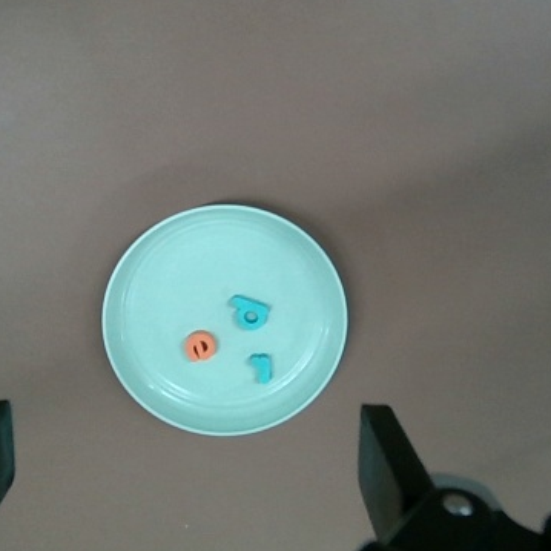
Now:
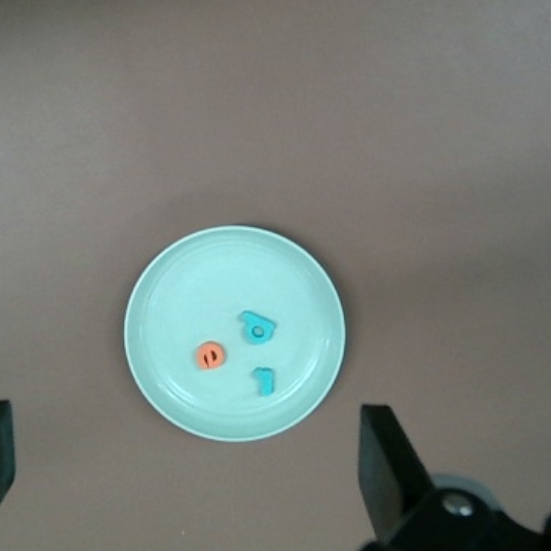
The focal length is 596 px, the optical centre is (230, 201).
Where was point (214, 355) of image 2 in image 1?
[204, 345]
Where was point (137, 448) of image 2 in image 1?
[129, 447]
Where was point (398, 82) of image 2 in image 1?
[393, 24]
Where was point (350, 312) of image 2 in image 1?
[351, 285]
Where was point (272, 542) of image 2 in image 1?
[281, 529]
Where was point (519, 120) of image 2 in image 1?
[533, 60]
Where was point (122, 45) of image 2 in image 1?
[68, 1]
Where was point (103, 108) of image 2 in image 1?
[54, 78]
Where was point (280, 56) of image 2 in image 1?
[255, 2]
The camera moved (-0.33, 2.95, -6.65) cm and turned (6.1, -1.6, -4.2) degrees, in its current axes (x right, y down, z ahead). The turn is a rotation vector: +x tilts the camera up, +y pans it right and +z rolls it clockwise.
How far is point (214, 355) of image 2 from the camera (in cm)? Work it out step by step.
Match in image 1: (204, 345)
Lens distortion: small
With the camera's turn undone = (204, 345) rotated by (-6.1, 1.6, 4.2) degrees = (207, 412)
Shift in y = 412 - 355 = 57 px
Pixels from centre = 412 - 201 = 211 px
Depth = (focal length · move down - pixels from centre · move ahead) / shift = (596 · 2.95 - 211 · (-6.65)) / 57 = (1758.2 - (-1403.15)) / 57 = 3161.35 / 57 = 55.5 cm
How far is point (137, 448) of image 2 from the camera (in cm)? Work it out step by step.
Match in image 1: (129, 447)
Lens distortion: small
With the camera's turn undone = (129, 447) rotated by (-6.1, 1.6, 4.2) degrees = (120, 515)
Shift in y = 515 - 448 = 67 px
Pixels from centre = 515 - 201 = 314 px
Depth = (focal length · move down - pixels from centre · move ahead) / shift = (596 · 2.95 - 314 · (-6.65)) / 67 = (1758.2 - (-2088.1)) / 67 = 3846.3 / 67 = 57.4 cm
